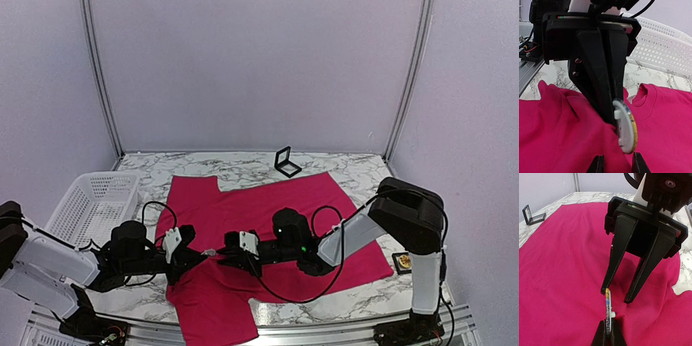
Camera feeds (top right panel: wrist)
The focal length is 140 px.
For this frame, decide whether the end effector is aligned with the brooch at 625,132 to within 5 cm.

Yep

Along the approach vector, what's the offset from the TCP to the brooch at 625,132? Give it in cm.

0.9 cm

